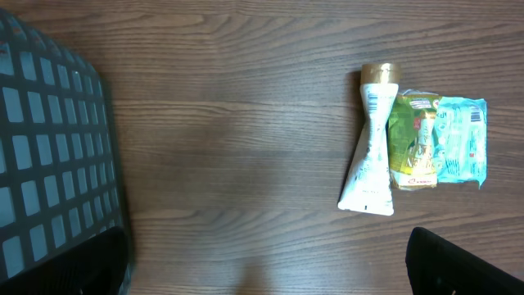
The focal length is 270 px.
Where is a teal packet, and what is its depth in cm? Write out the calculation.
Position in the image: (461, 120)
Edge pixels: (460, 97), (460, 182)
Size in pixels = 182 - 97 = 85 px
Actual size: about 12.0 cm
Depth = focal length * actual size / size in pixels = 270 * 12.0 / 85 = 38.1 cm
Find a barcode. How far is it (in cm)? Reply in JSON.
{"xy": [372, 97], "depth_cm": 33.8}
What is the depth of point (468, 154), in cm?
37.1
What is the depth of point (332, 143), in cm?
39.8
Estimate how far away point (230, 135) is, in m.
0.396
